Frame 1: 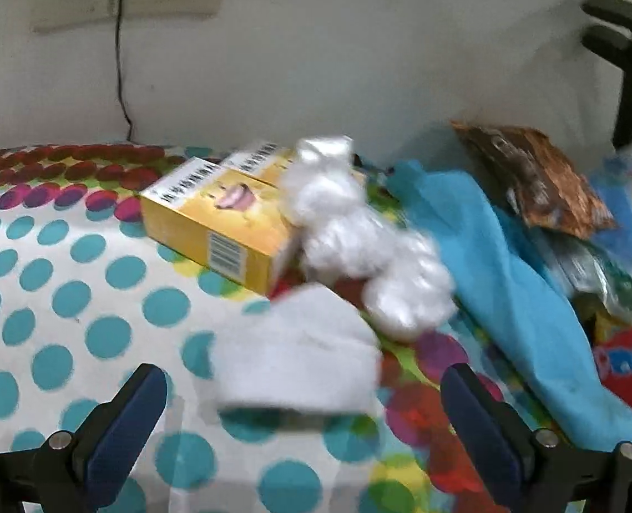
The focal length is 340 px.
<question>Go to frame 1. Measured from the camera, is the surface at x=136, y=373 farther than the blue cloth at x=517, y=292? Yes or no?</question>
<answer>No</answer>
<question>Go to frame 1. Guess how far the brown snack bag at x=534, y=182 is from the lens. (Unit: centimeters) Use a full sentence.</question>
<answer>The distance from the camera to the brown snack bag at x=534, y=182 is 19.7 centimetres.</answer>
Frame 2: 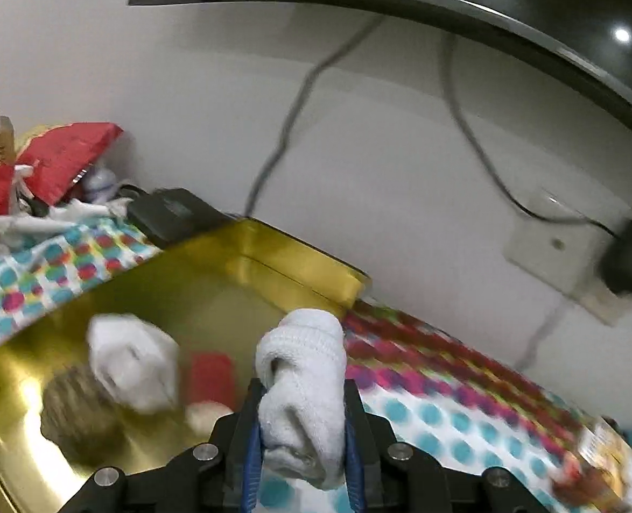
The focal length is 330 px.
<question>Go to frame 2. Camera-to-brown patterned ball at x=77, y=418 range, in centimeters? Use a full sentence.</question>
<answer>The camera is separated from the brown patterned ball at x=77, y=418 by 12.3 centimetres.</answer>
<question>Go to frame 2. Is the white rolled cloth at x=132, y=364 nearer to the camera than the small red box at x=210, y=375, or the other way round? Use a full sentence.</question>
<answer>Of the small red box at x=210, y=375 and the white rolled cloth at x=132, y=364, the lower depth value goes to the white rolled cloth.</answer>
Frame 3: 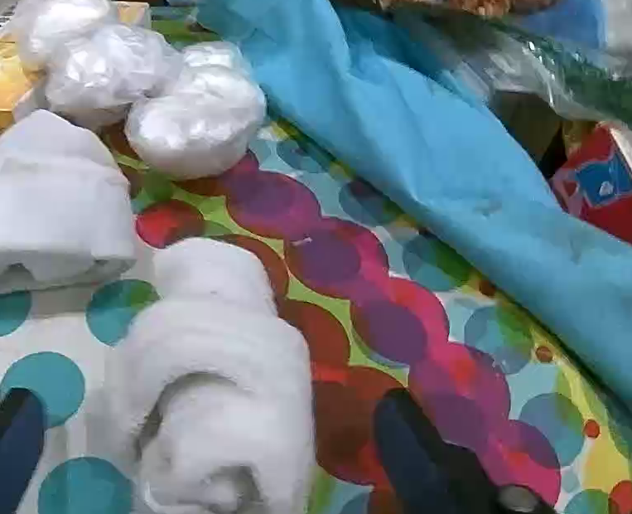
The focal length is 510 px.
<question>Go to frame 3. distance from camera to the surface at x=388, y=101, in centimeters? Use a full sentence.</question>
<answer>Relative to the camera, the surface at x=388, y=101 sits at a depth of 17.7 centimetres.</answer>
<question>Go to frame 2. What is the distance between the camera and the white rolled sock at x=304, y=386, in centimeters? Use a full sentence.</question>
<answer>Looking through the camera, the white rolled sock at x=304, y=386 is about 9.6 centimetres away.</answer>
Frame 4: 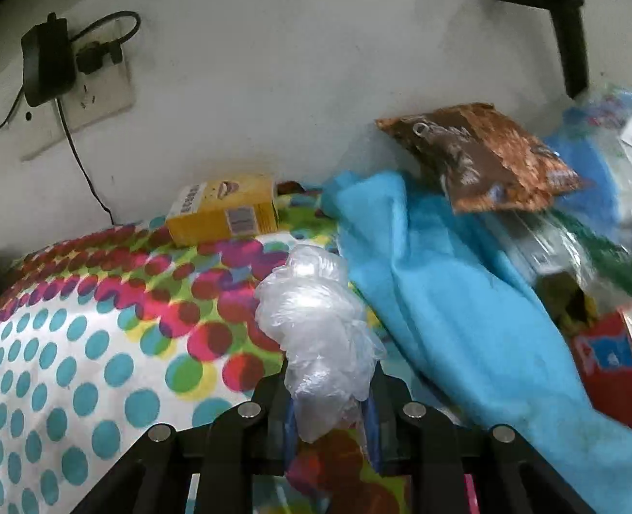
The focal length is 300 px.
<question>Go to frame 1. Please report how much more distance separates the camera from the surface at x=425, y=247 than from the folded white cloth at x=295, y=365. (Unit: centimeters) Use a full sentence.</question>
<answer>The surface at x=425, y=247 is farther from the camera than the folded white cloth at x=295, y=365 by 6.4 centimetres.</answer>
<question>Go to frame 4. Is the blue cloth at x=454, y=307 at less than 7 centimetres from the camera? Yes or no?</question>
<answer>No</answer>
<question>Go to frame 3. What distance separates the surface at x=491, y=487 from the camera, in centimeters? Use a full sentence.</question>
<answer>Seen from the camera, the surface at x=491, y=487 lies at a depth of 8.0 centimetres.</answer>
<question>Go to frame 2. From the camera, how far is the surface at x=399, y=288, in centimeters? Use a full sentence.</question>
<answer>The surface at x=399, y=288 lies at roughly 38.1 centimetres from the camera.</answer>
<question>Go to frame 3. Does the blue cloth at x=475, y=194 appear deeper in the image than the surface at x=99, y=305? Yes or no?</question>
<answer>Yes</answer>
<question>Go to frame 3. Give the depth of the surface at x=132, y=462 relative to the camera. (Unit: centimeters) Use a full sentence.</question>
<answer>Along the camera's viewing axis, the surface at x=132, y=462 is 11.3 centimetres out.</answer>
